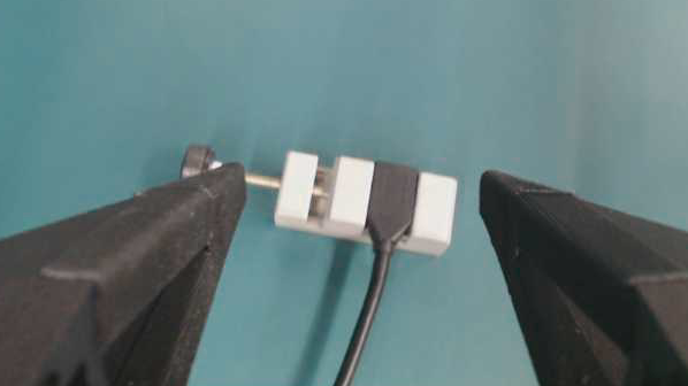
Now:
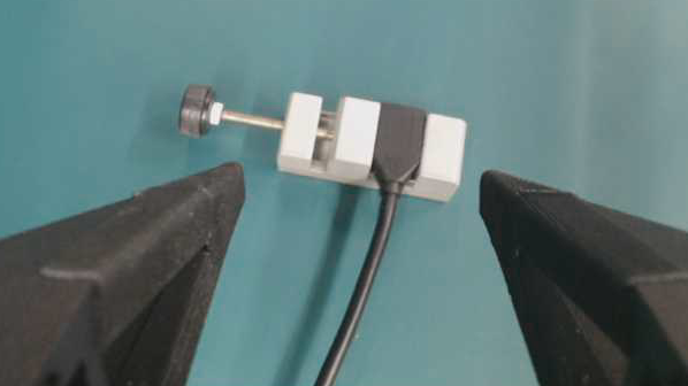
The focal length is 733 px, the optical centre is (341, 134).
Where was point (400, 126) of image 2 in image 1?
[394, 185]
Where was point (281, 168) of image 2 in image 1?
[278, 223]
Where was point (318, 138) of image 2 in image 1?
[314, 196]
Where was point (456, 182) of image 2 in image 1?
[447, 240]
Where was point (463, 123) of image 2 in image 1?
[454, 181]
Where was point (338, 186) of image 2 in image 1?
[333, 242]
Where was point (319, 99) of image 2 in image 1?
[315, 158]
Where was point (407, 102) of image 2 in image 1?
[401, 162]
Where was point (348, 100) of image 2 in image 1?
[343, 159]
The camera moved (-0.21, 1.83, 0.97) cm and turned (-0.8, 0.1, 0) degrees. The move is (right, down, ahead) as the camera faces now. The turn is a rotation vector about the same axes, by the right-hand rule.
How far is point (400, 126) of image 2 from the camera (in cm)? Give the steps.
Same point in image 1: (394, 185)
Lens distortion: small
Corrected for the turn = (394, 185) rotated by (0.8, -0.1, 0) degrees = (393, 175)
Disparity in y = 175 - 126 = 49 px
Pixels from centre = 175 - 134 = 41 px
Depth = (focal length · move down - pixels from centre · move ahead) / disparity = (733 · 1.83 - 41 · 0.97) / 49 = (1341.39 - 39.77) / 49 = 1301.62 / 49 = 26.6 cm
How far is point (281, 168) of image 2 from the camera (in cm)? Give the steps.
Same point in image 1: (278, 223)
Lens distortion: small
Corrected for the turn = (278, 223) rotated by (0.8, -0.1, 0) degrees = (277, 213)
Disparity in y = 213 - 168 = 45 px
Pixels from centre = 213 - 134 = 79 px
Depth = (focal length · move down - pixels from centre · move ahead) / disparity = (733 · 1.83 - 79 · 0.97) / 45 = (1341.39 - 76.63) / 45 = 1264.76 / 45 = 28.1 cm
